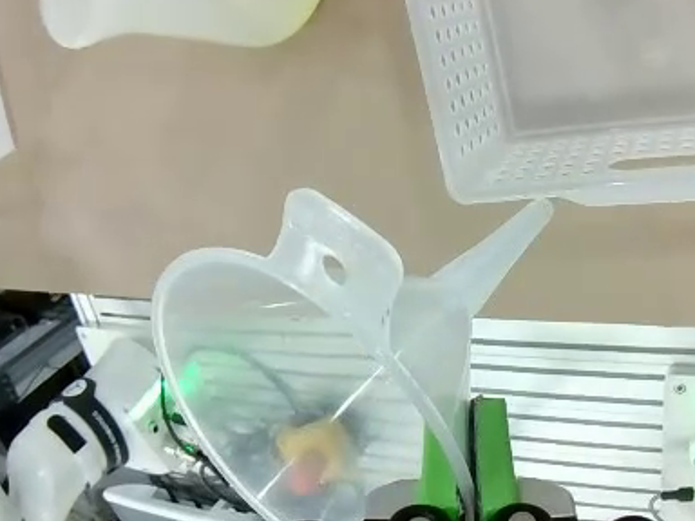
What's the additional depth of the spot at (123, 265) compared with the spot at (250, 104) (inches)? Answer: 6.0 inches.
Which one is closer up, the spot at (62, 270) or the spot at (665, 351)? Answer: The spot at (665, 351).
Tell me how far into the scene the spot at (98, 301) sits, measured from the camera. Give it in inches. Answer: 34.6 inches.
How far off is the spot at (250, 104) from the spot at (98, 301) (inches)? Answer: 21.0 inches.
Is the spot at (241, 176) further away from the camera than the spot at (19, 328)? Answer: Nope.
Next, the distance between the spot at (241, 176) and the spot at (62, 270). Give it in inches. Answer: 11.9 inches.
